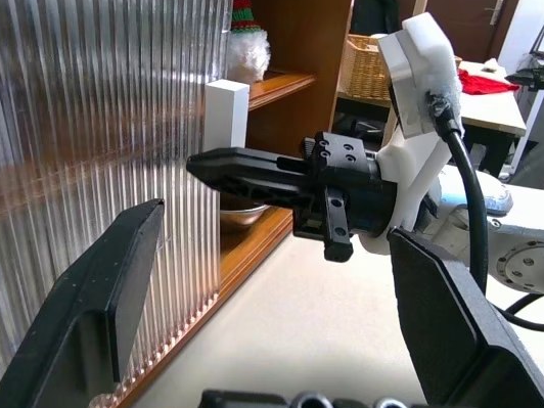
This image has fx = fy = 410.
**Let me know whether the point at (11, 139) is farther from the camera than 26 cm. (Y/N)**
N.

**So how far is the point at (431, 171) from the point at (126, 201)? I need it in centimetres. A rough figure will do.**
15 cm.

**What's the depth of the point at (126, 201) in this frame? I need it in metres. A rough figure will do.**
0.19 m.

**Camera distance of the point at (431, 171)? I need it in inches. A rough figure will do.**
8 in.

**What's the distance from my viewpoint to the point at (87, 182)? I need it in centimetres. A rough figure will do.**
17 cm.

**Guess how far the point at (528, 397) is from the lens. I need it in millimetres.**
68 mm.

